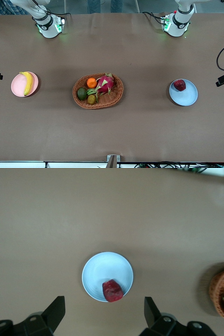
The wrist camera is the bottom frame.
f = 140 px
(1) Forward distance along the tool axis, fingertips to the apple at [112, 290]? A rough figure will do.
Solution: 0.32m
